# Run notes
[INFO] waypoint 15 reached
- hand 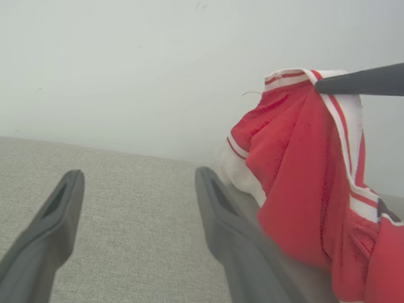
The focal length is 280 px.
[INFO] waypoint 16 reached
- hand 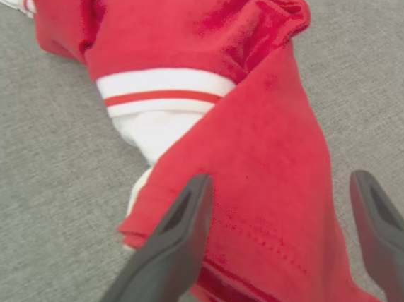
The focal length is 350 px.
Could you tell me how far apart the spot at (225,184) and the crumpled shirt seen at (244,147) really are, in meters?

~0.017 meters

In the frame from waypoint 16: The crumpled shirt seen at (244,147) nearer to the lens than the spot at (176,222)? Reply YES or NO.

NO

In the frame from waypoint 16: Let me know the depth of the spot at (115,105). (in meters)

The camera is 0.152 meters from the spot at (115,105).

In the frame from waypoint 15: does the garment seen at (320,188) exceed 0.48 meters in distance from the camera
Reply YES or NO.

NO

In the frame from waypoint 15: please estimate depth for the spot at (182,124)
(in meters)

About 0.641 meters.

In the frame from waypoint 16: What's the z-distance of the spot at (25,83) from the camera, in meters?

That's 0.216 meters.

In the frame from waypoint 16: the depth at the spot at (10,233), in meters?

About 0.168 meters.

